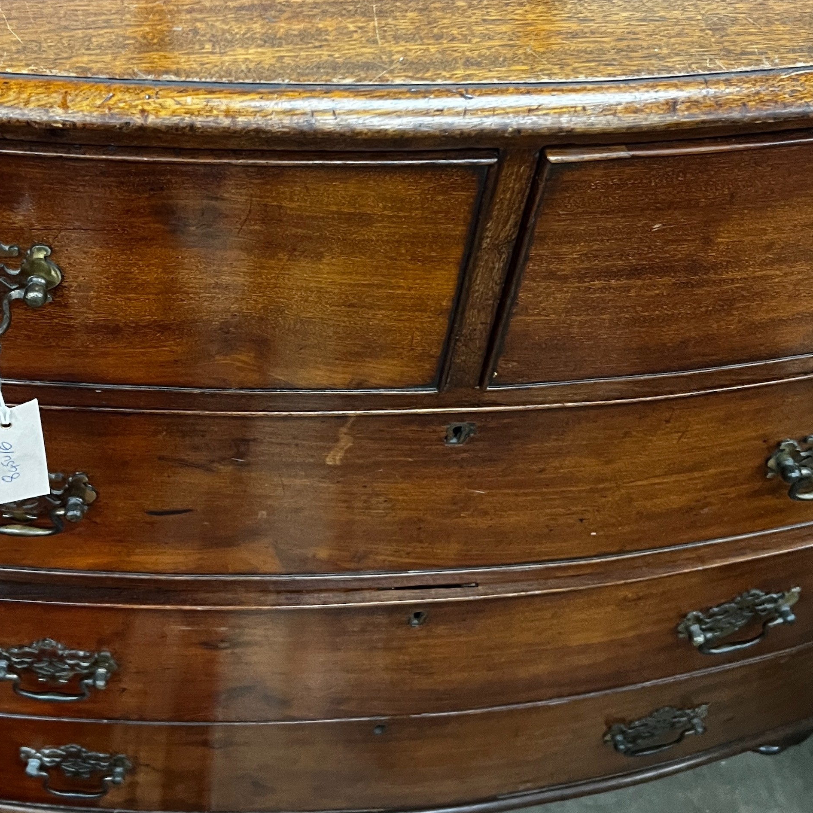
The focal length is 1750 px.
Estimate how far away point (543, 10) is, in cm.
84.9
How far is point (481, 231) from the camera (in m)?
0.870
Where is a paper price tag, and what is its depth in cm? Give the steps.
Pixel: (8, 453)
Edge pixels: (9, 408), (13, 499)
Apparent size = sqrt((13 - 9)^2 + (499 - 408)^2) = 91 px
Real size ≈ 5.1 cm
Depth = focal length * real size / apparent size = 1750 * 5.1 / 91 = 98.1 cm
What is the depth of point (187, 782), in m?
1.292
